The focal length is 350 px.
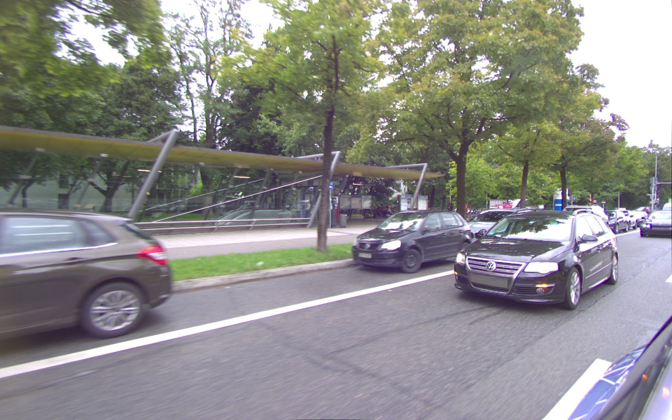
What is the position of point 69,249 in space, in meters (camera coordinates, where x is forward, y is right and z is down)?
(3.93, -2.96, 0.47)

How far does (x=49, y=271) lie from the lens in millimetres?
3683

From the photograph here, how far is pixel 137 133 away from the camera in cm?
2882

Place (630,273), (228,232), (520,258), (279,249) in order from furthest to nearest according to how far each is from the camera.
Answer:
(228,232) → (279,249) → (630,273) → (520,258)

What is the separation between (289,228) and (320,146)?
46.2ft

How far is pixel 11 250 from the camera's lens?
12.3 feet

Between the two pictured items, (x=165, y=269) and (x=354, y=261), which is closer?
(x=165, y=269)

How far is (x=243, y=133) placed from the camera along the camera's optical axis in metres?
32.6

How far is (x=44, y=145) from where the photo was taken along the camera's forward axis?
12865 mm

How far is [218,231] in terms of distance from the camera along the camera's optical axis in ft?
51.3

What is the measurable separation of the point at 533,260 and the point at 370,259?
12.9ft

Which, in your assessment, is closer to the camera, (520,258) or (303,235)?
(520,258)

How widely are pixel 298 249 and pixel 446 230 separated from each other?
4.26 m

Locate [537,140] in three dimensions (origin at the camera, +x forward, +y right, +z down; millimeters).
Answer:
(18582, 11038, -3360)

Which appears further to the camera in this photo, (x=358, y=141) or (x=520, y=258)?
(x=358, y=141)

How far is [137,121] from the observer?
29.9 meters

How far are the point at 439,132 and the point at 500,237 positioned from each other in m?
9.14

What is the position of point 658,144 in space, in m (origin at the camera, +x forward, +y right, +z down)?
(64.09, 60.34, -10.90)

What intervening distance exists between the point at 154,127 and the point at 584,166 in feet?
108

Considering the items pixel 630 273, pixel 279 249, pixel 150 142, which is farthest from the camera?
pixel 150 142

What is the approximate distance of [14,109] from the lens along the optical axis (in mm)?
15514

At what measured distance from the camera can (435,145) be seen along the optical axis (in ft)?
47.4

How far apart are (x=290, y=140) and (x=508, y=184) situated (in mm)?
21972
